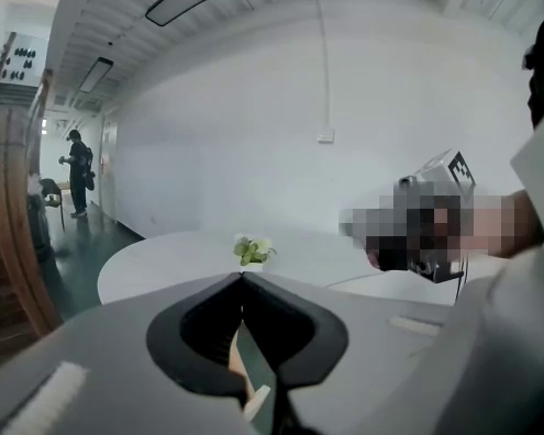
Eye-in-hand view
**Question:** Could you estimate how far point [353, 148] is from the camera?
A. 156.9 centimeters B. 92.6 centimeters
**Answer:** B

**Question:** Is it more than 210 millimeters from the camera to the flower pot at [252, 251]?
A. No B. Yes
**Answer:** B

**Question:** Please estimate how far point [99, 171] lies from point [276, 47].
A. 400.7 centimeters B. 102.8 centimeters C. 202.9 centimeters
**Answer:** A

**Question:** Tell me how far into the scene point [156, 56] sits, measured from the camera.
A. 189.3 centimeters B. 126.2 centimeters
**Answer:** B

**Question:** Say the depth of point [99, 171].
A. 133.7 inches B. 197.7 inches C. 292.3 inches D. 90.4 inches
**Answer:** D

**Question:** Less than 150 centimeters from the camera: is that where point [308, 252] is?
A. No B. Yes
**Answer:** B

